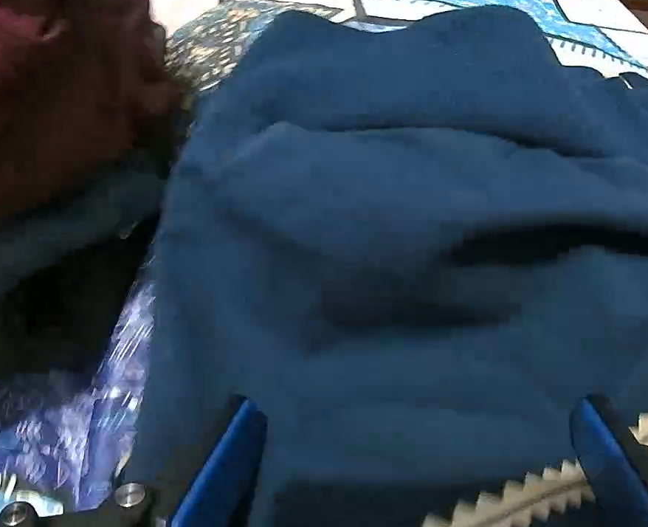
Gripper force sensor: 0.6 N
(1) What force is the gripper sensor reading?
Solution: The gripper force sensor reads 0.6 N.
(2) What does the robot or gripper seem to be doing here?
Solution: It seems to be handling or getting ready to pick up a piece of cloth.
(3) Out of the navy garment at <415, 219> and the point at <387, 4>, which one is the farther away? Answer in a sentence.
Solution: Between the point at <387, 4> and the navy garment at <415, 219>, the one that lies farther from the camera is the point at <387, 4>.
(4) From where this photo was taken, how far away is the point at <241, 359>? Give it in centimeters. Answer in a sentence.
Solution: The point at <241, 359> has a depth from the camera of 11.9cm.
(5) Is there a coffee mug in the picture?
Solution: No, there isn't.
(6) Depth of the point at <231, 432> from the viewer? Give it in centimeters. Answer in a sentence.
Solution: The distance from the camera to the point at <231, 432> is 9.2cm.
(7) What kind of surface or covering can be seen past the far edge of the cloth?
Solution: A patterned, multicoloured covering
